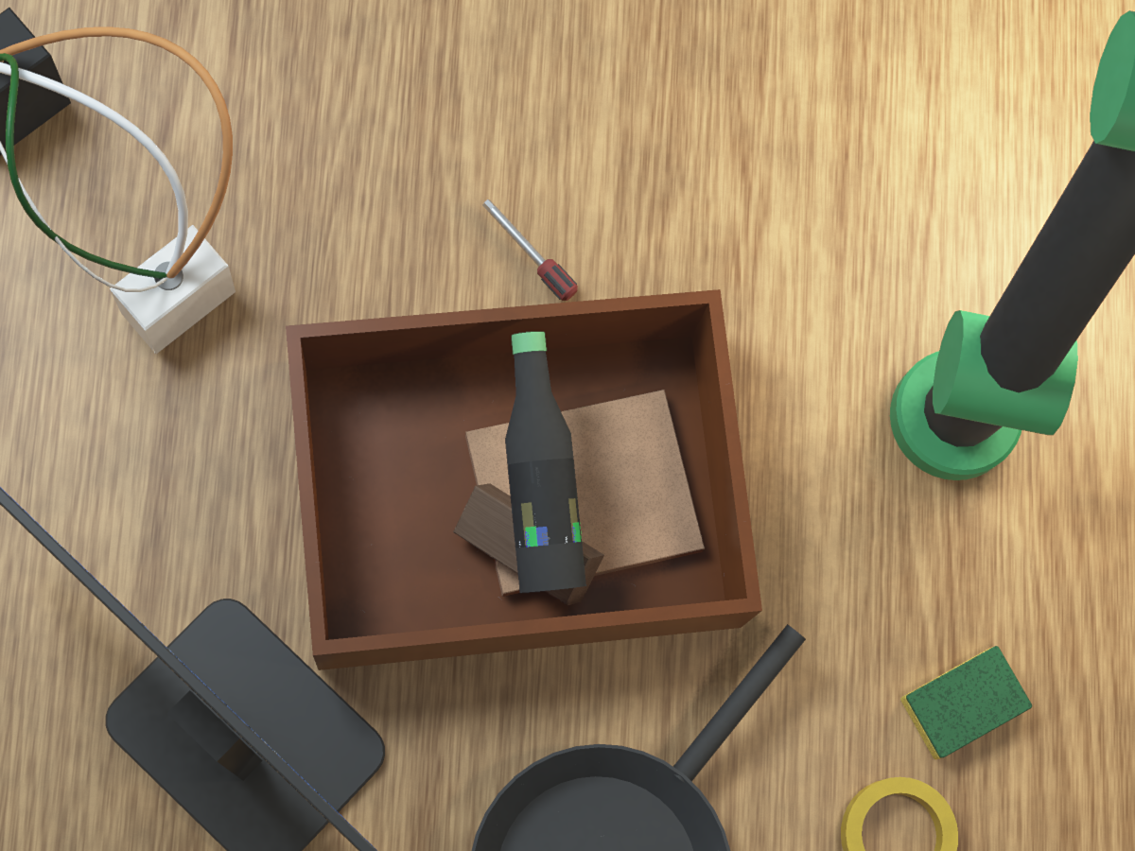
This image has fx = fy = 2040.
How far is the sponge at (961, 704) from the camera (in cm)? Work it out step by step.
Real size ≈ 10.7 cm
Edge pixels: (917, 730), (1014, 675)
Size in pixels = √((1014 - 917)² + (730 - 675)²) = 112 px
Distance from the camera = focal length × real size / size in pixels = 2040 × 10.7 / 112 = 194.9 cm
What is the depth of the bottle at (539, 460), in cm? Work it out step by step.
Real size ≈ 23.0 cm
Edge pixels: (527, 333), (553, 589)
Size in pixels = √((553 - 527)² + (589 - 333)²) = 257 px
Distance from the camera = focal length × real size / size in pixels = 2040 × 23.0 / 257 = 182.6 cm
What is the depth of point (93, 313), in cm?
195.8
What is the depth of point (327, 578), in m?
1.916
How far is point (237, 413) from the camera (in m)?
1.947
